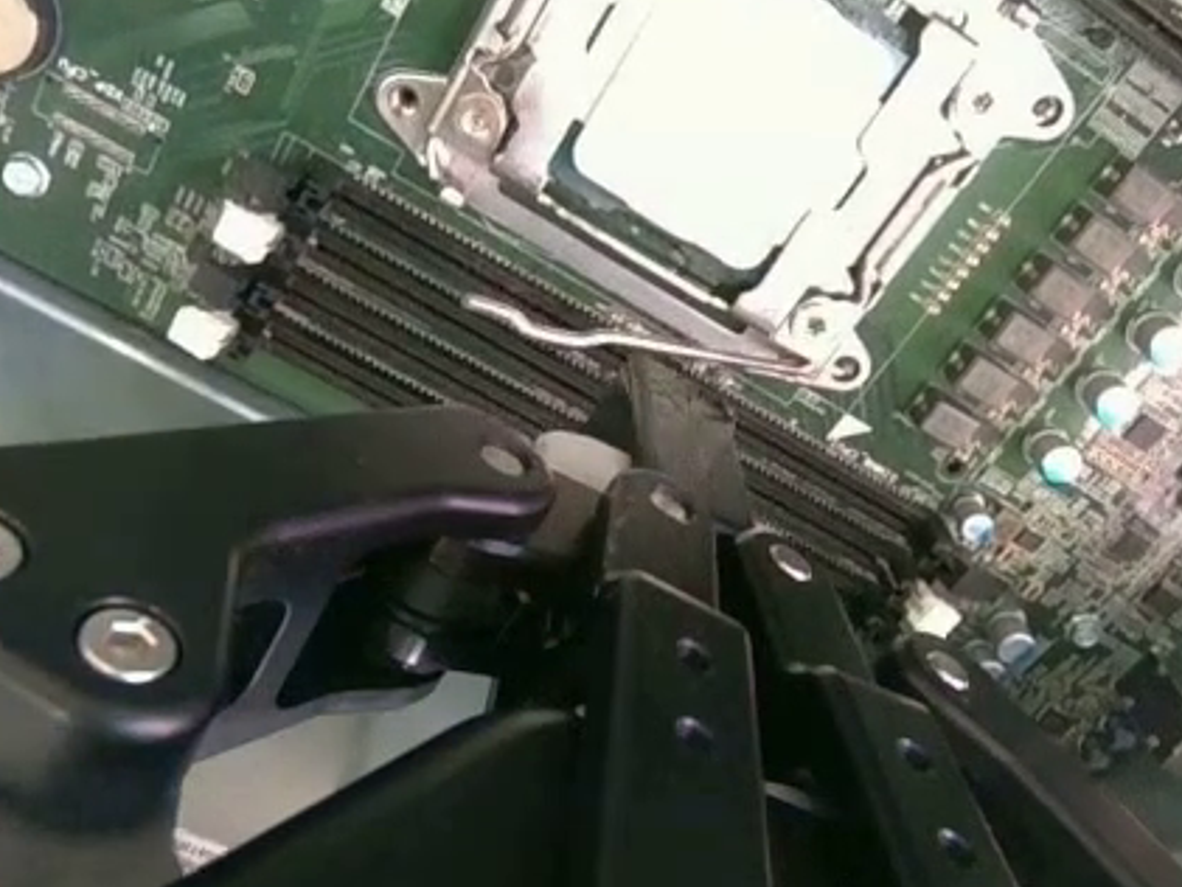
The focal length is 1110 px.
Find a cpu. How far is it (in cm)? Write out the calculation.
Position in the image: (742, 71)
Opposite edges: (630, 45), (852, 178)
Size in pixels = sqrt((852 - 630)**2 + (178 - 45)**2) = 259 px
Actual size ~ 4.4 cm
Depth = focal length * actual size / size in pixels = 1110 * 4.4 / 259 = 18.9 cm
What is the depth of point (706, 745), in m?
0.084
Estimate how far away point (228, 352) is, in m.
0.200
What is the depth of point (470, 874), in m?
0.071
